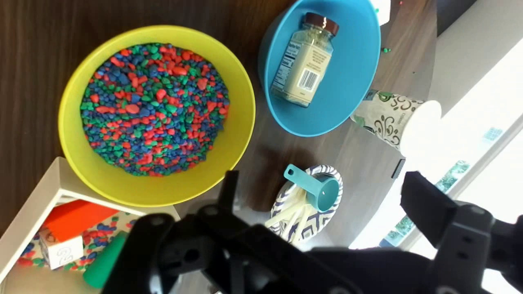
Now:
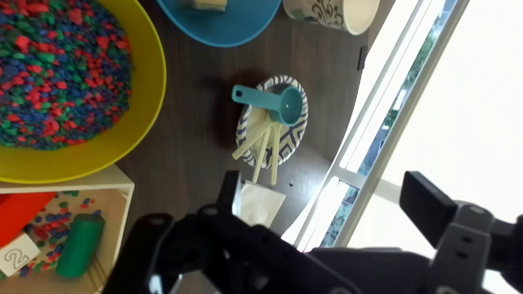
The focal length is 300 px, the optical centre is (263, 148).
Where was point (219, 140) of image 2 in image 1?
[255, 204]
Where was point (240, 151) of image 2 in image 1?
[272, 221]
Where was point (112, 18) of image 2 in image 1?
[225, 91]
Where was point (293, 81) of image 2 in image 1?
[337, 173]
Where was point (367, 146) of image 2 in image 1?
[374, 246]
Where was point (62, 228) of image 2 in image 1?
[104, 238]
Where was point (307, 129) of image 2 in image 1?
[333, 218]
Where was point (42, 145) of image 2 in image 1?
[131, 169]
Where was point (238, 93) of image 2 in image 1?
[290, 171]
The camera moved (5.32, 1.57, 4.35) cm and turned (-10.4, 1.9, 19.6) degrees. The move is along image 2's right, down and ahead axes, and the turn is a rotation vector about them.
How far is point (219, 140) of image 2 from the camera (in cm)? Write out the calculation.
Match in image 1: (255, 204)
Lens distortion: small
Without the rotation = (255, 204) rotated by (10.4, -1.9, -19.6) degrees = (255, 151)
Parallax in x = 255 - 219 = 36 px
Pixels from centre = 255 - 263 = -8 px
Depth = (focal length · move right - pixels from centre · move ahead) / parallax = (300 · 5.32 - (-8) · 4.35) / 36 = (1596 - (-34.8)) / 36 = 1630.8 / 36 = 45.3 cm
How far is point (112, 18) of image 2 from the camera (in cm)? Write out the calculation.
Match in image 1: (225, 91)
Lens distortion: small
Without the rotation = (225, 91) rotated by (10.4, -1.9, -19.6) degrees = (185, 52)
Parallax in x = 185 - 112 = 73 px
Pixels from centre = 185 - 263 = -78 px
Depth = (focal length · move right - pixels from centre · move ahead) / parallax = (300 · 5.32 - (-78) · 4.35) / 73 = (1596 - (-339.3)) / 73 = 1935.3 / 73 = 26.5 cm
